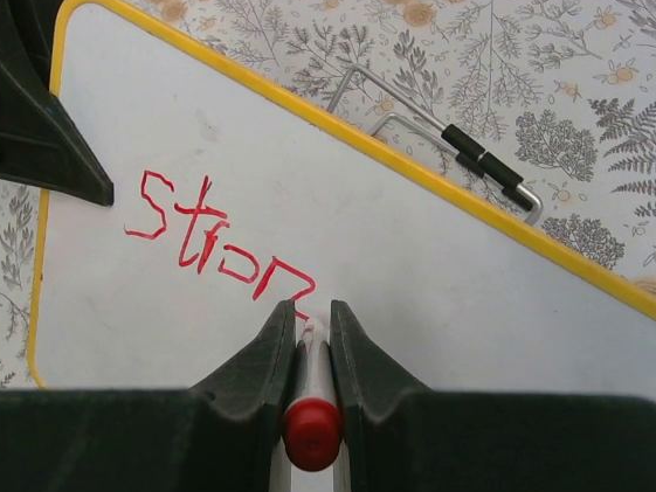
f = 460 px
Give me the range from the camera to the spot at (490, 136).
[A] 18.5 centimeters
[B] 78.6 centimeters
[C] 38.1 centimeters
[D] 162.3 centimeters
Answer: C
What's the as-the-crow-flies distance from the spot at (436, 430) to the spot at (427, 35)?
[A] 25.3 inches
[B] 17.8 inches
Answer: B
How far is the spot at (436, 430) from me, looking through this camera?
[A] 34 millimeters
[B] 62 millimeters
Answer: A
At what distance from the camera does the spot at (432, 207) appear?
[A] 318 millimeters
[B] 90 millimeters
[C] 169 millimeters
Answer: C
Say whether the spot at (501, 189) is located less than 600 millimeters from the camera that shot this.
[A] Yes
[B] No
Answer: A
